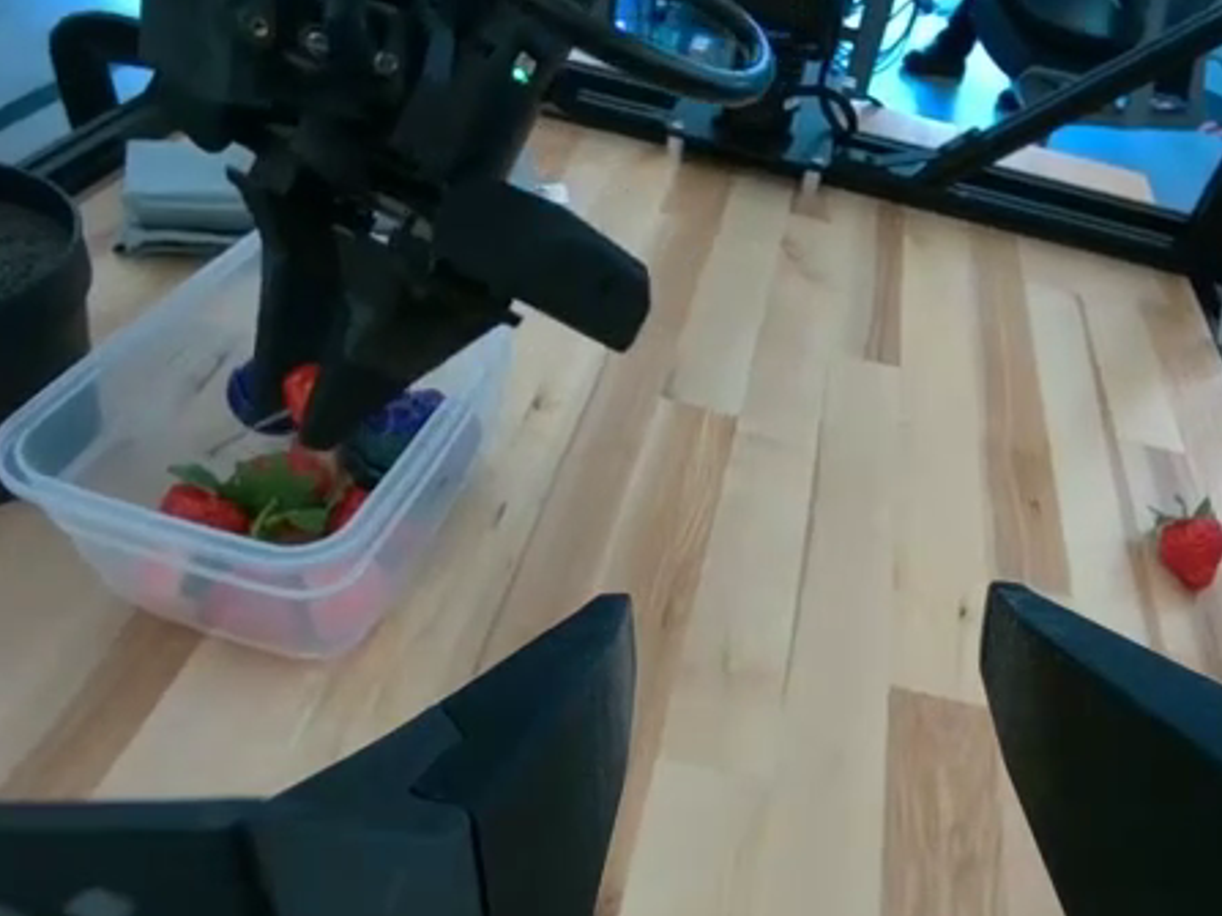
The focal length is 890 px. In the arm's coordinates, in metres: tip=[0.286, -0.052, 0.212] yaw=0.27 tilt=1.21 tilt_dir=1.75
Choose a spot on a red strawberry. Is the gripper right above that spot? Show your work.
Red strawberry: pixel (1190, 534)
Spot straight below the gripper: below the picture
Offset right in the picture ~ 0.267 m
Offset up in the picture ~ 0.241 m
Picture right, in the arm's axes = (cos(yaw), sin(yaw)) = (cos(0.27), sin(0.27)) = (0.964, 0.267)
Picture up, in the arm's axes = (-sin(yaw), cos(yaw)) = (-0.267, 0.964)
Move = offset right * picture right + offset up * picture up = 0.267 * (0.964, 0.267) + 0.241 * (-0.267, 0.964) = (0.193, 0.304) m
Target = tip + move = (0.286, -0.052) + (0.193, 0.304) = (0.479, 0.252) m
Distance to move = sqrt(0.193**2 + 0.304**2) = 0.360 m
Lined up (within 0.02 m)? 0.360 >= 0.02, so no
